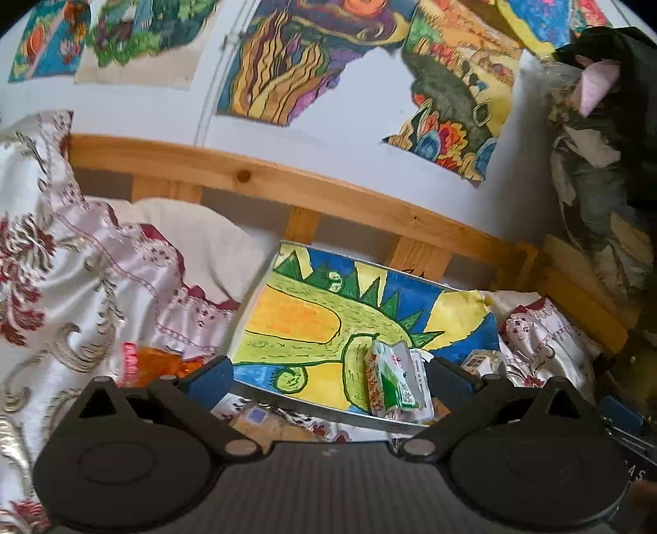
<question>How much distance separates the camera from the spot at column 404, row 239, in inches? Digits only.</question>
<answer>20.0</answer>
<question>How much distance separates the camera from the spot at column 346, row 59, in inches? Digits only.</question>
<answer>16.0</answer>
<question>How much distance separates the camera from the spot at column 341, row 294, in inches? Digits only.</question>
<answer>17.6</answer>
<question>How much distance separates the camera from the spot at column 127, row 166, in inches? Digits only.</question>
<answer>14.4</answer>
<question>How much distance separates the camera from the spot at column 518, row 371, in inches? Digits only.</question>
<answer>14.6</answer>
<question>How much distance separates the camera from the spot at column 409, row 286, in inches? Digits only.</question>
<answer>18.6</answer>
